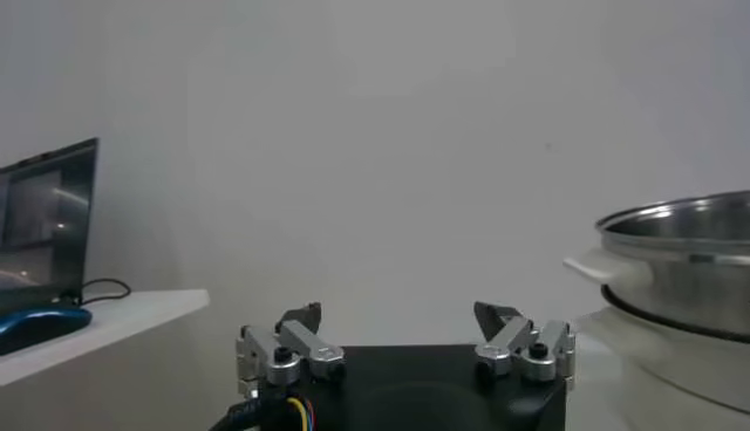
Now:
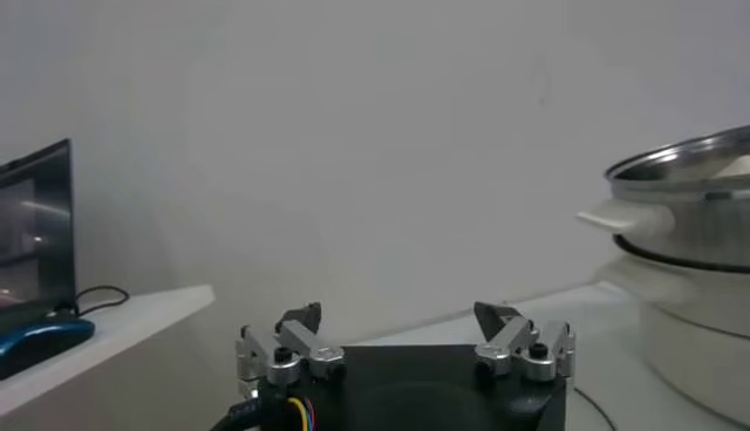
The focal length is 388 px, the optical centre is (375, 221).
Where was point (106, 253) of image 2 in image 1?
[117, 247]
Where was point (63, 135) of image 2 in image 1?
[92, 133]
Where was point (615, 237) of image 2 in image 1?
[603, 287]
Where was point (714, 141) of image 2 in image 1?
[707, 202]
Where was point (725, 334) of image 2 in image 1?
[697, 396]
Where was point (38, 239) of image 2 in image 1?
[60, 226]
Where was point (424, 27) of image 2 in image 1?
[442, 65]
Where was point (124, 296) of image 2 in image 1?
[126, 291]
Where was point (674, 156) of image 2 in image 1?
[666, 213]
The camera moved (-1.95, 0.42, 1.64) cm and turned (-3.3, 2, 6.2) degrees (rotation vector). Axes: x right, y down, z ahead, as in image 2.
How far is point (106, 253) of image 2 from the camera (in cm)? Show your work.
In image 1: (117, 247)
Lens distortion: small
Without the rotation = (117, 247) rotated by (3.3, -2, -6.2) degrees = (101, 254)
Disparity in x = 101 - 106 = -5 px, too small to triangulate
Depth by eye ≈ 69.9 cm
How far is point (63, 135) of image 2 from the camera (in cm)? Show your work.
In image 1: (92, 133)
Lens distortion: small
Without the rotation = (92, 133) rotated by (3.3, -2, -6.2) degrees = (57, 140)
Disparity in x = 57 - 63 = -6 px, too small to triangulate
Depth by eye ≈ 66.8 cm
